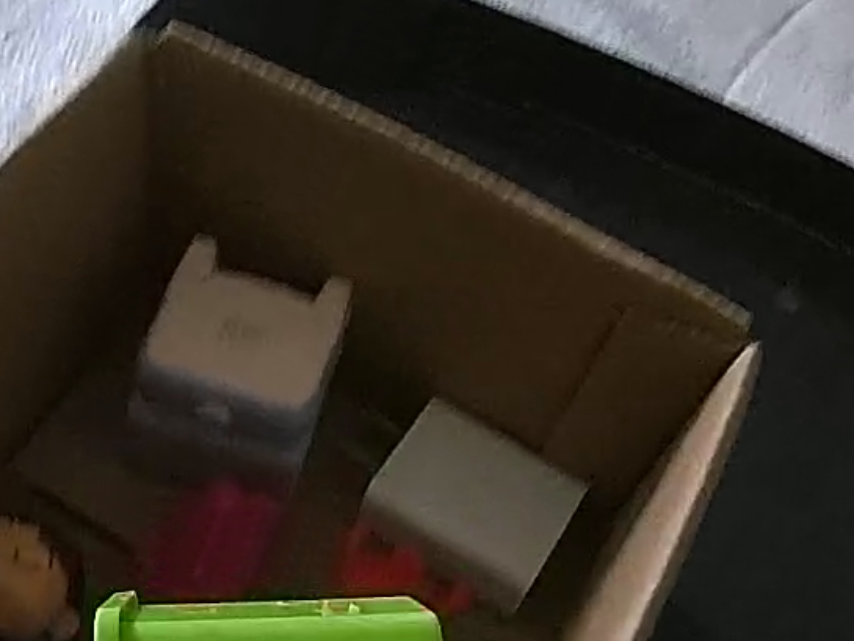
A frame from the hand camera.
**Find a grey-white case. Give the pixel, then the depth in centimetres. If it isn't there, say none.**
[238, 351], 27.2 centimetres

**Any white cube in view?**
yes

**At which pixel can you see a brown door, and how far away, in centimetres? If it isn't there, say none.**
none

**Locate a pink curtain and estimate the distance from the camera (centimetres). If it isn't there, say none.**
none

